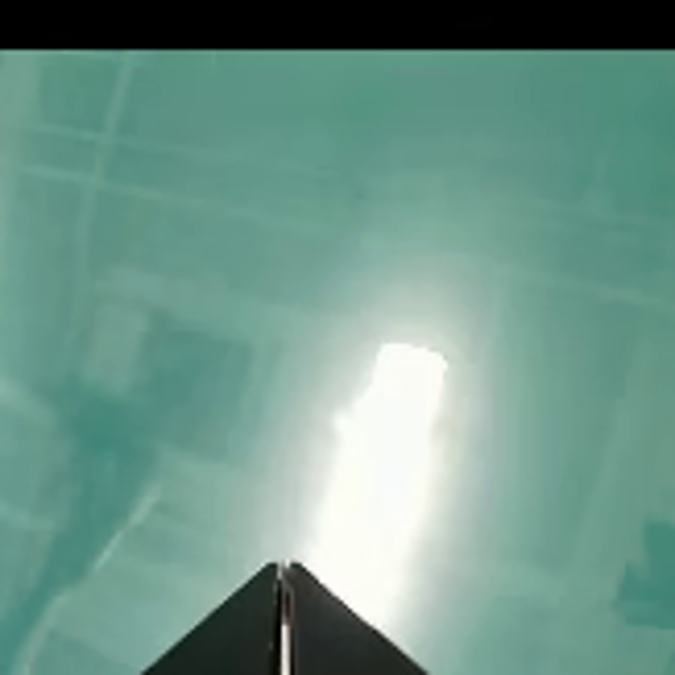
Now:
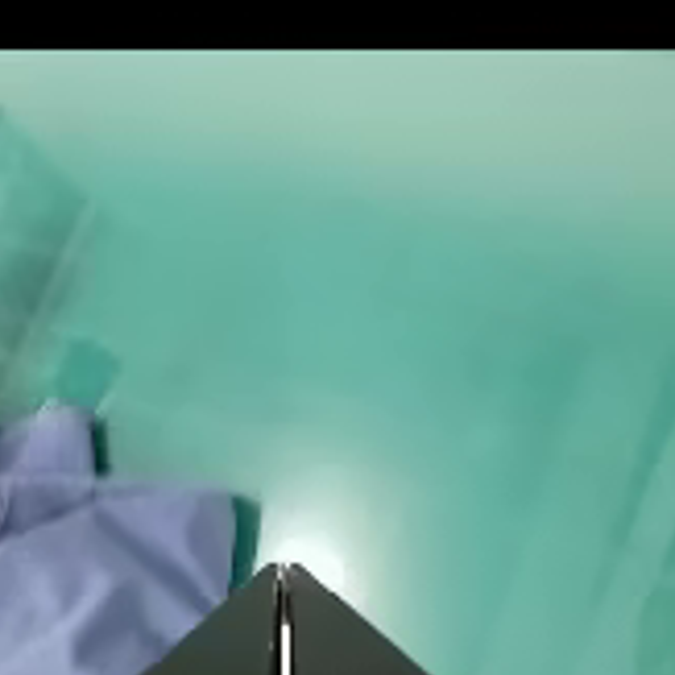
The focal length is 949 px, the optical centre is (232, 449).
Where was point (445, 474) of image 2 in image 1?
[483, 230]
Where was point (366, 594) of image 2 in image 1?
[397, 391]
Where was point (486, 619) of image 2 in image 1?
[544, 405]
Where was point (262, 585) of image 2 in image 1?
on the gripper
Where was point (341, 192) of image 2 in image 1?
out of view
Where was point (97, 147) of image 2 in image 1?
out of view
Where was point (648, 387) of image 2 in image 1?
out of view
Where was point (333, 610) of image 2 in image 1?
on the gripper
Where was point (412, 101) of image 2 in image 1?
out of view
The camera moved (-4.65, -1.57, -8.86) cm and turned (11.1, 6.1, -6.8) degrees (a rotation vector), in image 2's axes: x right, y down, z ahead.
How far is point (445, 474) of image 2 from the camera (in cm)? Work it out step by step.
Same point in image 1: (483, 230)
Lens distortion: small
Corrected for the turn = (483, 230) rotated by (-11.1, -6.1, 6.8) degrees = (385, 444)
Parallax in x = 385 - 445 = -60 px
Pixels from centre = 385 - 232 = 153 px
Depth = (focal length × move right - pixels from centre × move ahead) / parallax = (949 × (-4.65) - 153 × (-8.86)) / (-60) = (-4412.85 - (-1355.58)) / (-60) = -3057.27 / (-60) = 51.0 cm
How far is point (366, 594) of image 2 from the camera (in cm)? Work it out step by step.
Same point in image 1: (397, 391)
Lens distortion: small
Corrected for the turn = (397, 391) rotated by (-11.1, -6.1, 6.8) degrees = (290, 589)
Parallax in x = 290 - 366 = -76 px
Pixels from centre = 290 - 232 = 58 px
Depth = (focal length × move right - pixels from centre × move ahead) / parallax = (949 × (-4.65) - 58 × (-8.86)) / (-76) = (-4412.85 - (-513.88)) / (-76) = -3898.97 / (-76) = 51.3 cm
